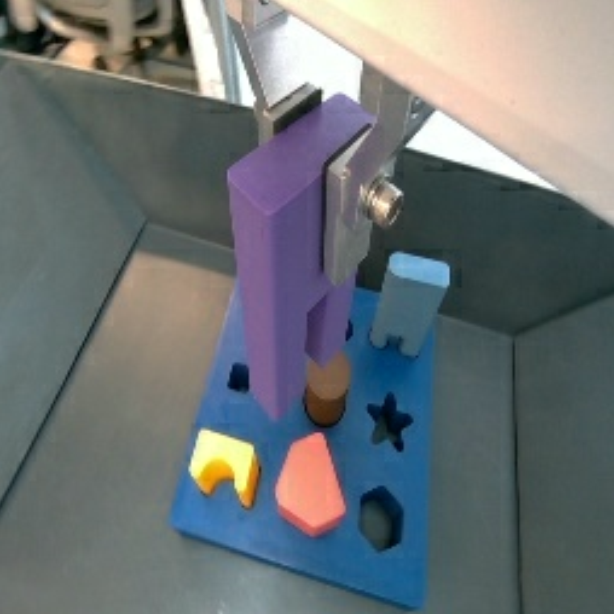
**Depth estimate for point column 416, row 397, please. [cm]**
38.8 cm.

**Which of the two, point column 286, row 279 or point column 366, row 566, is further from the camera?**
Point column 366, row 566.

**Tell me which of point column 182, row 201 and point column 416, row 358 sits nearer to the lens.**
Point column 416, row 358.

**Could you check if point column 607, row 431 is closer to the camera than 20 cm? True or false?**
False.

